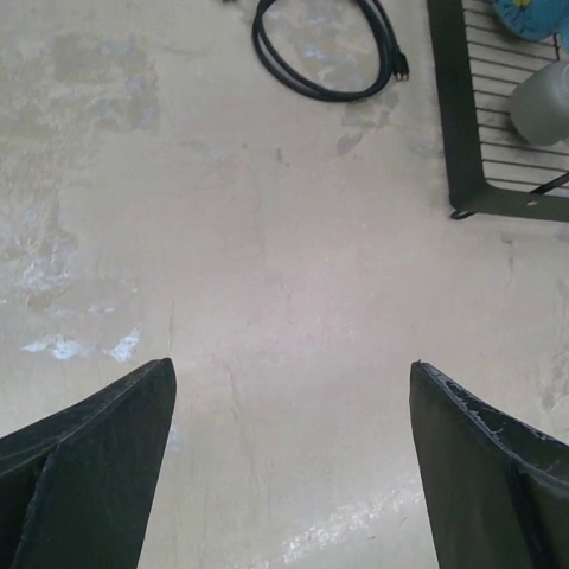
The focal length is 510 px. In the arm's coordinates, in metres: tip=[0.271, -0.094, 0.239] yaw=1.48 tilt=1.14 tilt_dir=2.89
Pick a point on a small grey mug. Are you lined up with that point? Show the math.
Small grey mug: pixel (555, 100)
Going straight down, the gripper lands at: (198, 404)
Offset right in the image ≈ 0.281 m
Offset up in the image ≈ 0.263 m
Image right, in the arm's axes = (cos(yaw), sin(yaw)) = (cos(1.48), sin(1.48)) = (0.091, 0.996)
Image up, in the arm's axes = (-sin(yaw), cos(yaw)) = (-0.996, 0.091)
Move = offset right · image right + offset up · image up = 0.281 · (0.091, 0.996) + 0.263 · (-0.996, 0.091) = (-0.236, 0.304) m
New position = tip + move = (0.271, -0.094) + (-0.236, 0.304) = (0.035, 0.210) m
Length of the move = √((-0.236)² + 0.304²) = 0.385 m
Lined up (within 0.02 m)? 0.385 ≥ 0.02, so no
